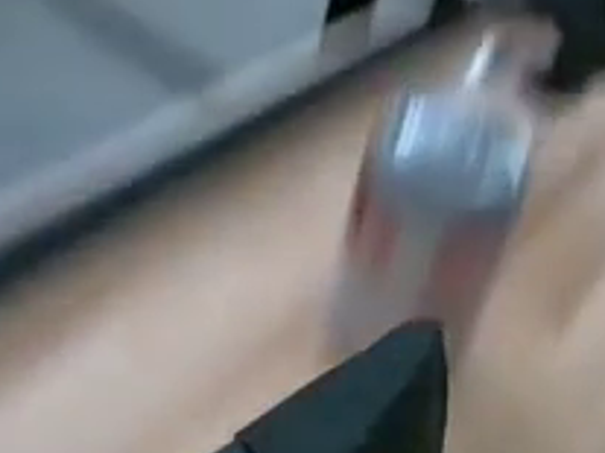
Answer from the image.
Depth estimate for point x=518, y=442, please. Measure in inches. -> Depth: 16 in.
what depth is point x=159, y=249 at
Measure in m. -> The camera is 0.46 m from point x=159, y=249.
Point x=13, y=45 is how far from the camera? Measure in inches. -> I'd estimate 79 in.
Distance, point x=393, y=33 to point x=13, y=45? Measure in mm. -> roughly 1524 mm
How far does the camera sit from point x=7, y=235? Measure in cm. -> Point x=7, y=235 sits about 44 cm away.
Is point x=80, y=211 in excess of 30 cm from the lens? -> Yes.
